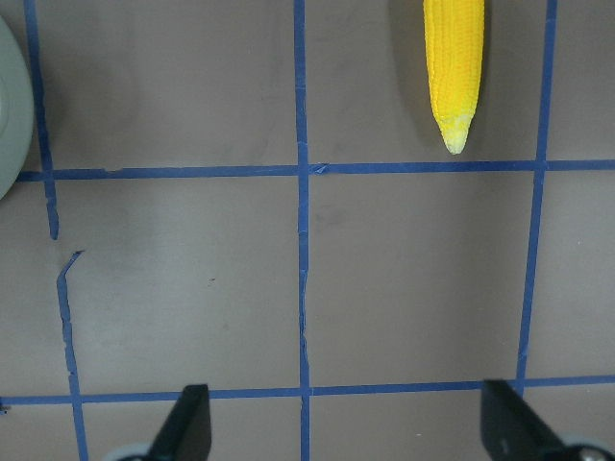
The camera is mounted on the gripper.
With 500 mm more along my pointing direction, would I still be short of the corn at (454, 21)? (yes/no)
Answer:
no
Lining up with the corn — what's the left/right and up/down move for the gripper?
Answer:
Jog 107 mm right and 210 mm up.
